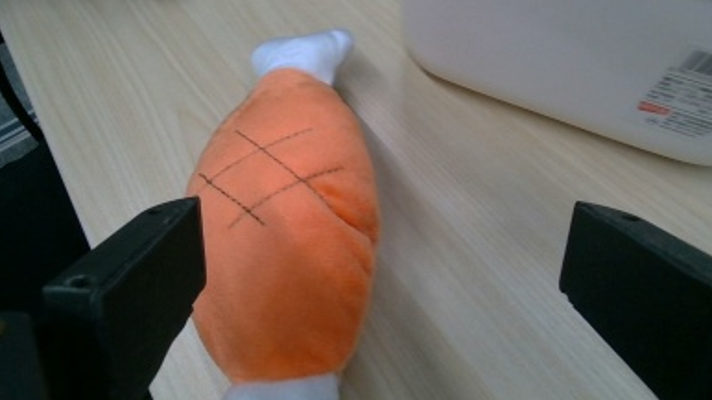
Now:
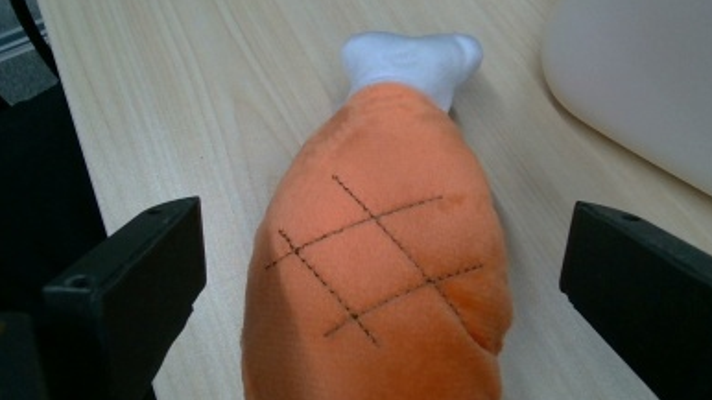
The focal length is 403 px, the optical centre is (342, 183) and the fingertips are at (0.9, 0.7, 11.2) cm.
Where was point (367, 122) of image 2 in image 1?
[261, 94]
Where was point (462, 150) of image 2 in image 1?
[331, 100]
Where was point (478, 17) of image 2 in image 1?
[363, 22]
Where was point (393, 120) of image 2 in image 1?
[279, 89]
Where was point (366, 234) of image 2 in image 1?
[256, 159]
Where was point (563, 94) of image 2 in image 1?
[427, 63]
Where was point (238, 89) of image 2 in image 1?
[180, 104]
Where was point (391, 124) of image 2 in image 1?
[277, 91]
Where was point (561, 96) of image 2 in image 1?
[426, 65]
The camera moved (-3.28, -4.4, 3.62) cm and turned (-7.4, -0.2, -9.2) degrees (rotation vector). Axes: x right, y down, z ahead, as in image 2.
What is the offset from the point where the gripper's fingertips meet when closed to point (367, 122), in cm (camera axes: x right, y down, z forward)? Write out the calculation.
Same point in image 1: (261, 94)
Lens distortion: small
Corrected for the turn = (261, 94) rotated by (7.4, 0.2, 9.2) degrees = (279, 25)
Disparity in y = 25 − 122 = -97 px
Pixels from centre = 25 − 183 = -158 px
Depth = (focal length × move down − pixels from centre × move ahead) / disparity = (403 × (-4.4) − (-158) × 3.62) / (-97) = (-1773.2 − (-571.96)) / (-97) = -1201.24 / (-97) = 12.4 cm
Right of the camera = (x − centre x) × depth / focal length = (367 − 342) × 12.4 / 403 = 0.8 cm
Down from the camera = (y − centre y) × depth / focal length = (122 − 183) × 12.4 / 403 = -1.9 cm
From the fingertips = (right, down, depth) − fingertips = (0.8, -1.9, 12.4) − (0.9, 0.7, 11.2) = (-0.1, -2.6, 1.2) cm
Between the fingers? no
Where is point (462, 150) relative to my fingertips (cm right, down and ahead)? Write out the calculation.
Same point in image 1: (331, 100)
Lens distortion: small
Corrected for the turn = (331, 100) rotated by (7.4, 0.2, 9.2) degrees = (350, 44)
Disparity in x = 350 − 462 = -112 px
Pixels from centre = 350 − 342 = 8 px
Depth = (focal length × move right − pixels from centre × move ahead) / disparity = (403 × (-3.28) − 8 × 3.62) / (-112) = (-1321.84 − 28.96) / (-112) = -1350.8 / (-112) = 12.1 cm
Right of the camera = (x − centre x) × depth / focal length = (462 − 342) × 12.1 / 403 = 3.6 cm
Down from the camera = (y − centre y) × depth / focal length = (150 − 183) × 12.1 / 403 = -1.0 cm
From the fingertips = (right, down, depth) − fingertips = (3.6, -1.0, 12.1) − (0.9, 0.7, 11.2) = (2.7, -1.7, 0.9) cm
Between the fingers? maybe
